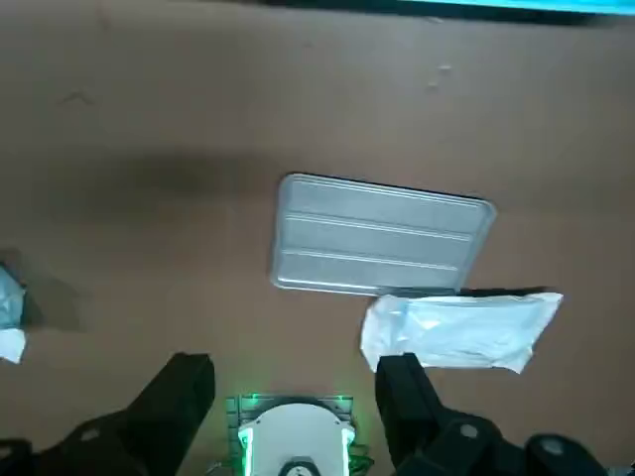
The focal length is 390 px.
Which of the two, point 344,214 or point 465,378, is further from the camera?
point 465,378

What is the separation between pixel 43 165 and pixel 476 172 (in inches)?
17.25

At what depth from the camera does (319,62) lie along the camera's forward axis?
339 mm

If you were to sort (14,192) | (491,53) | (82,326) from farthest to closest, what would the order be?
1. (82,326)
2. (14,192)
3. (491,53)

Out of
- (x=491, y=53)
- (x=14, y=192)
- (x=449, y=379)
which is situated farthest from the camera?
(x=449, y=379)

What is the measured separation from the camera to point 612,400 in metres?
0.633

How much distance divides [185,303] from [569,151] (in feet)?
1.532

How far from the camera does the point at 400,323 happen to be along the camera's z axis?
0.467 meters

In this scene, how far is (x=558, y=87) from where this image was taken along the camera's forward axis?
36.0 cm

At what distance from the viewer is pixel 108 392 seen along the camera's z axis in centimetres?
56.0

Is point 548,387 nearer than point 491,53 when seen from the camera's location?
No

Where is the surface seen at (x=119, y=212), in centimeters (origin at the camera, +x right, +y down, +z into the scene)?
(-21.4, -3.1, 40.6)

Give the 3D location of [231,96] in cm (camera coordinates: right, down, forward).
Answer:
(-8.1, -13.3, 35.0)

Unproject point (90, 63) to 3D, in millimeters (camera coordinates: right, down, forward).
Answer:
(-199, -155, 330)

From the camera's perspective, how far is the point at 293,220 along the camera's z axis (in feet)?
1.380

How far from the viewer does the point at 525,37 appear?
1.102 feet

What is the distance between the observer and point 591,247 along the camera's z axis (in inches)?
18.19

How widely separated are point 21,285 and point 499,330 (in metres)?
0.584

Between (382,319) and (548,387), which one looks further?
(548,387)

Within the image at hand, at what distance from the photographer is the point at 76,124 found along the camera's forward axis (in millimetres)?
356

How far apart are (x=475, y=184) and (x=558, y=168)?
0.088 metres

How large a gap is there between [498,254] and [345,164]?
0.729 feet

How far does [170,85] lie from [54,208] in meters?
0.188
